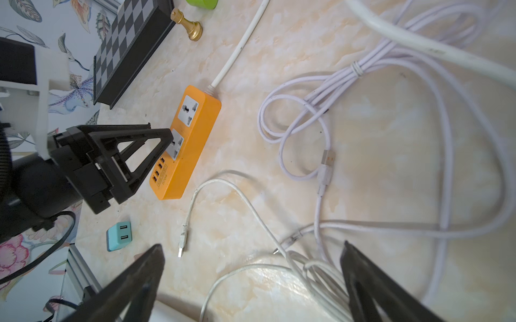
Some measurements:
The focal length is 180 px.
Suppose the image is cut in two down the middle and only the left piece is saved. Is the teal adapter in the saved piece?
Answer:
yes
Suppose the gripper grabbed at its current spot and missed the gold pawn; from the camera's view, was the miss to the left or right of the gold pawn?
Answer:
right
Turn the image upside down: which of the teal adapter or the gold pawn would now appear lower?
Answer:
the gold pawn
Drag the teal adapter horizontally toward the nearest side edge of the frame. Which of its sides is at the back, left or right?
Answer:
right
